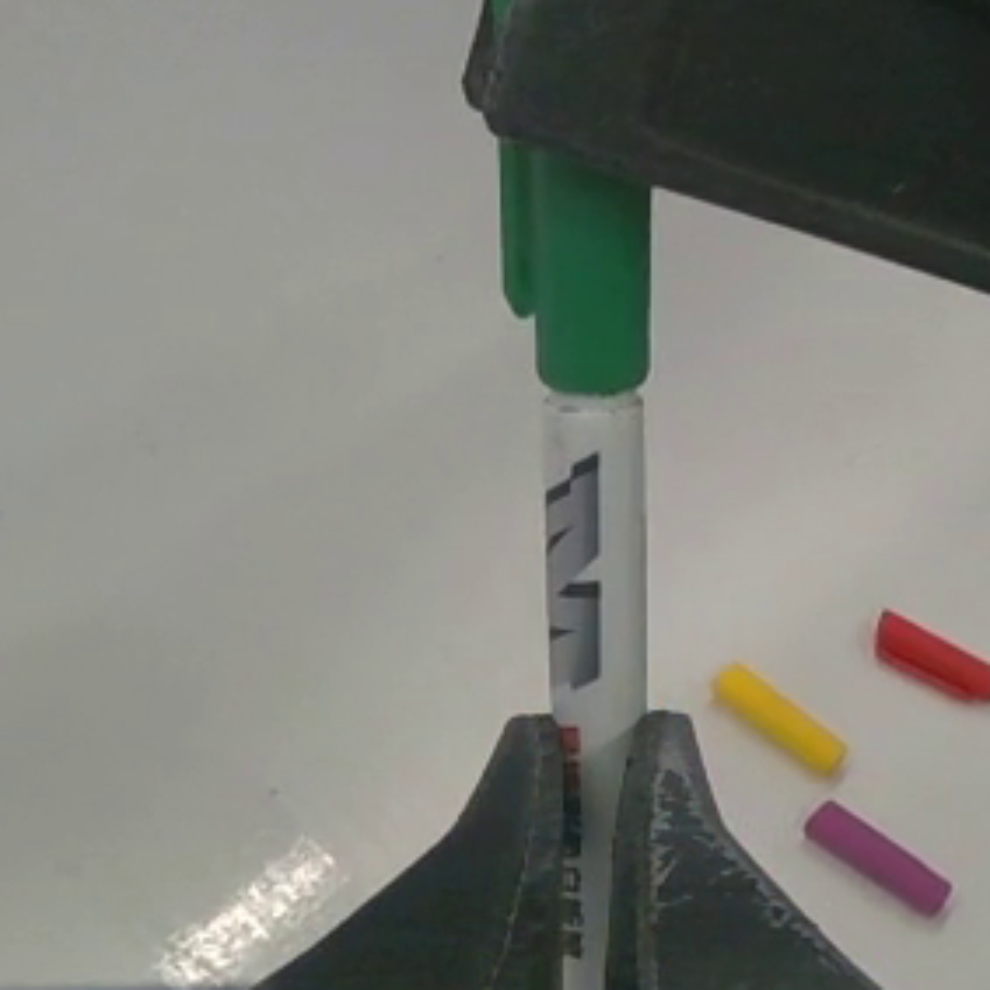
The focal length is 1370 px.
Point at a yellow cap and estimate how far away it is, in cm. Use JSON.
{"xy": [739, 687], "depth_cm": 38.8}
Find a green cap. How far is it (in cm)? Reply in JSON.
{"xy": [575, 222], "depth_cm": 12.8}
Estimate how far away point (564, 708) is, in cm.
13.7
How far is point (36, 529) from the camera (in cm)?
37.3
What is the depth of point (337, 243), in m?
0.481
